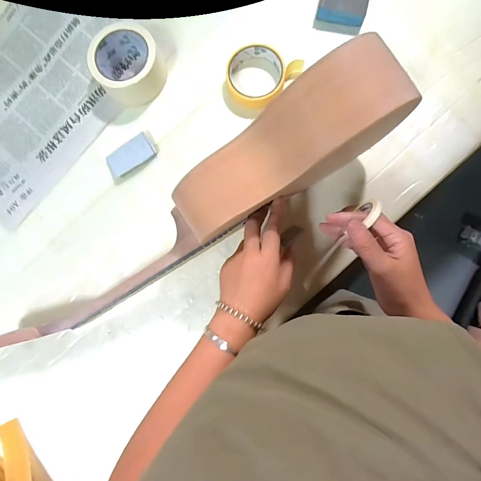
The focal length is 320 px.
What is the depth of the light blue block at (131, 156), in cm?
47.7
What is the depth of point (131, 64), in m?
0.443
